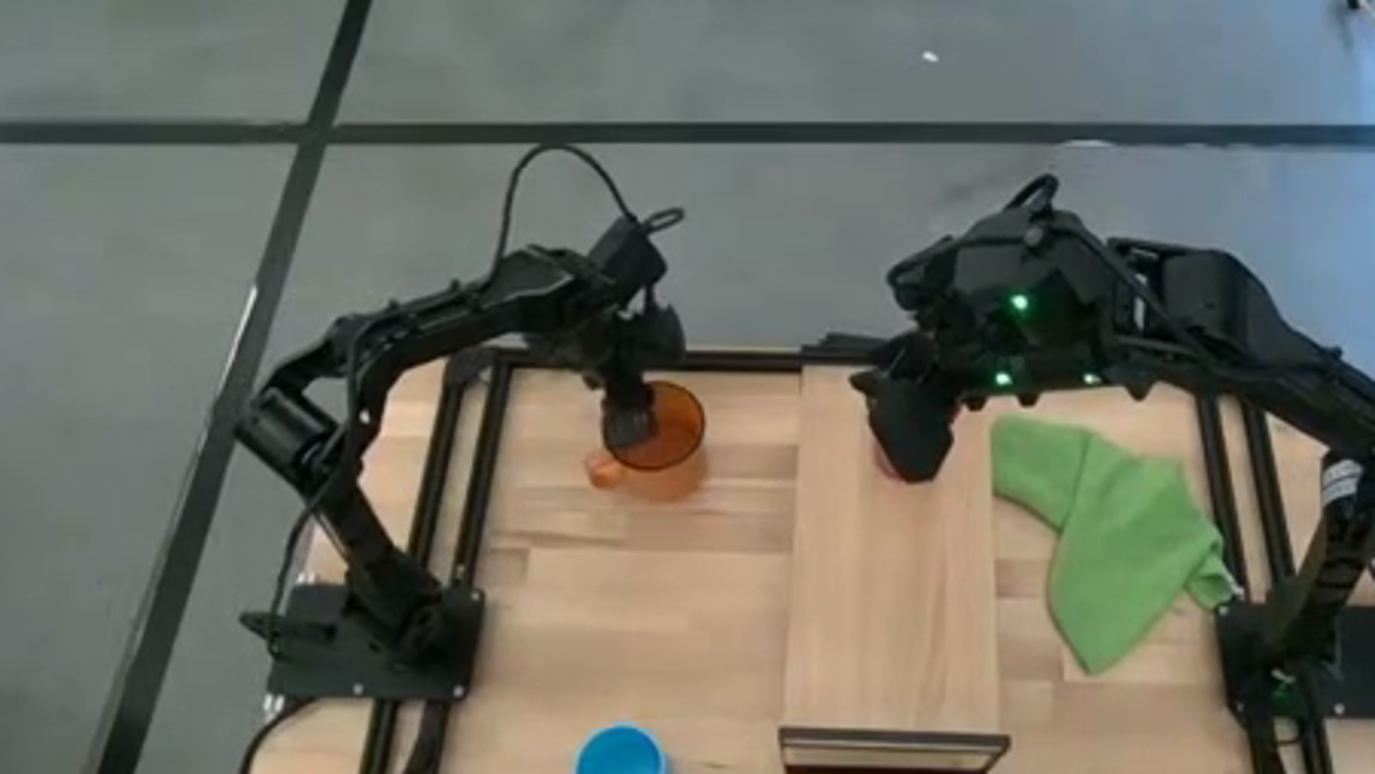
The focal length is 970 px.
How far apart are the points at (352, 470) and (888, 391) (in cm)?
42.4
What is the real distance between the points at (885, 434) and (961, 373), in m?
0.071
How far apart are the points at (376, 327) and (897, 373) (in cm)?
39.4
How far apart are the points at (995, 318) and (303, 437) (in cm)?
49.5
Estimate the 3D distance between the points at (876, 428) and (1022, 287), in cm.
13.5
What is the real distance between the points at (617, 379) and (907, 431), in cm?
47.5
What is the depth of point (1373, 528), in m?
0.672
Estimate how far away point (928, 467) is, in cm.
63.4
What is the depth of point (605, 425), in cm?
99.3
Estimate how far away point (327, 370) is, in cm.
75.0
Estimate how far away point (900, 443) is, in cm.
62.3
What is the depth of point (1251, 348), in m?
0.548
